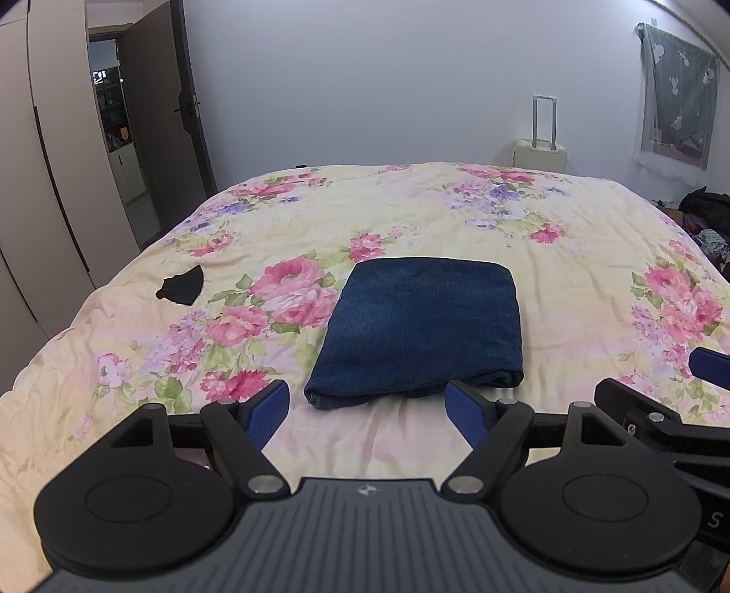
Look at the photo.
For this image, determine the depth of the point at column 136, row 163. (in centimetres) Its depth is about 363.2 cm.
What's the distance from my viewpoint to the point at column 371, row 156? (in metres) Roughly 2.254 m.
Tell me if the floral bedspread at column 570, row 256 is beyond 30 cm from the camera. yes
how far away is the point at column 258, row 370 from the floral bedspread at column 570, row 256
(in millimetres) It comes to 646 mm.
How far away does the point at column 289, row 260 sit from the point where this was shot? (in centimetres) Somewhere near 69.8 cm.
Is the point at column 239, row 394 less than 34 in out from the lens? yes
